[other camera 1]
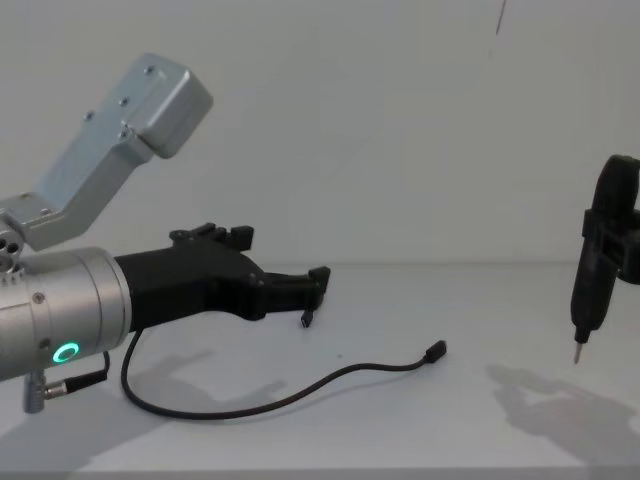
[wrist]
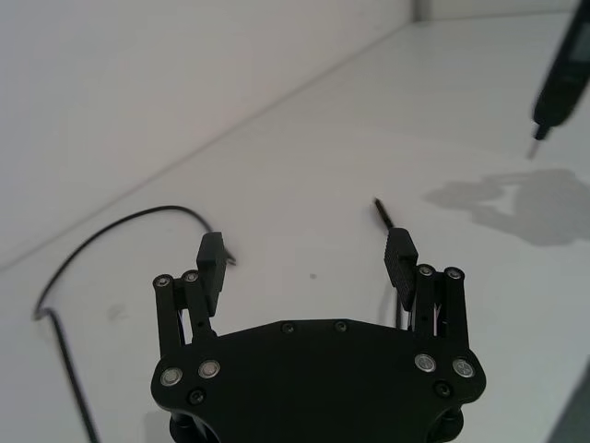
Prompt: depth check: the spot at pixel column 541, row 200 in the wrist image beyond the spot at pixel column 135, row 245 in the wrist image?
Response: No

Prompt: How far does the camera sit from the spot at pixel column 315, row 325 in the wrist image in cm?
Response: 11.5

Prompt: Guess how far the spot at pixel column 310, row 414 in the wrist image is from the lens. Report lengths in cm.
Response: 9.0

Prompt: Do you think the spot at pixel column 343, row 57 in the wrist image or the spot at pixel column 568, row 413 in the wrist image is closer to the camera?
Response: spot at pixel column 568, row 413 in the wrist image

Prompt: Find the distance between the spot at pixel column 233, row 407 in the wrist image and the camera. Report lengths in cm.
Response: 9.2

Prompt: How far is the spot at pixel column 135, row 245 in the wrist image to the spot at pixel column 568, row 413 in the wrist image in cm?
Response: 42.3

